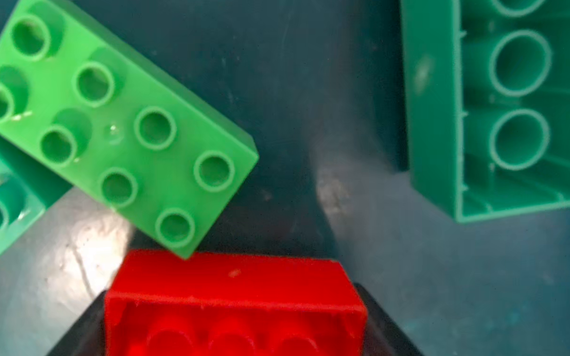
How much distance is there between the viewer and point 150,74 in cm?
6.7

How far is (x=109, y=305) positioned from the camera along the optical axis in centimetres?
7.4

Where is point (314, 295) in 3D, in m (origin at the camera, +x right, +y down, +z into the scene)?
(0.006, 0.027, 0.088)

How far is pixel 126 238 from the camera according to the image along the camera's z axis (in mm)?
97

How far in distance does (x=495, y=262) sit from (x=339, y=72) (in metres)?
0.078

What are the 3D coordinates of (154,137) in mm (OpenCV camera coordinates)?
(-31, -9, 71)

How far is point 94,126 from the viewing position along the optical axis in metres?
0.067

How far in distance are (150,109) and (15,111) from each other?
1.22 inches

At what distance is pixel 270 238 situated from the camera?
0.106 m

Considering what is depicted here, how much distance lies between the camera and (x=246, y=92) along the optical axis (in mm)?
91

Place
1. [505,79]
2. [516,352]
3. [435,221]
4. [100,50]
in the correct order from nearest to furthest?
[100,50] → [505,79] → [435,221] → [516,352]

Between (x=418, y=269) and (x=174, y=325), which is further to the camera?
(x=418, y=269)

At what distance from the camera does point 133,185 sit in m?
0.071

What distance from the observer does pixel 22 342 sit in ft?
0.333

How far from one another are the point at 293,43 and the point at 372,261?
0.070 metres

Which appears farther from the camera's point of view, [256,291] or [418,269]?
[418,269]

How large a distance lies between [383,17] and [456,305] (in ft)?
0.300
